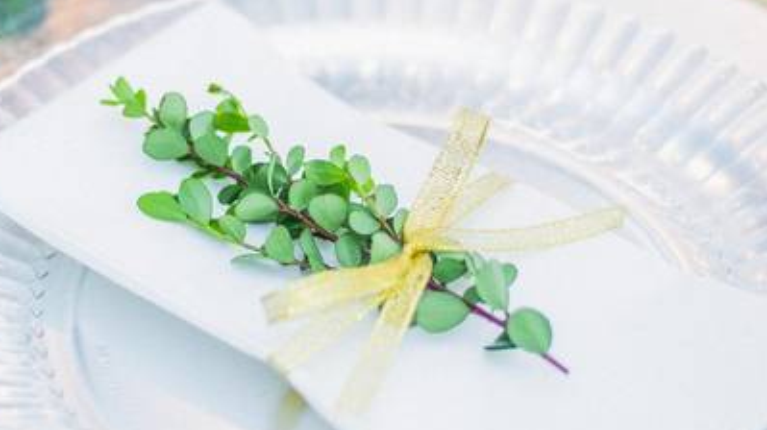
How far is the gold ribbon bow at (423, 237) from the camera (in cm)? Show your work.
Edge pixels: (336, 408), (612, 209)
Physical span ~ 12.4 cm
Span in the image = sqrt((612 - 336)**2 + (408 - 209)**2) = 340 px
Focal length ~ 1730 px
Distance = focal length * physical span / span in the image = 1730 * 12.4 / 340 = 63.1 cm
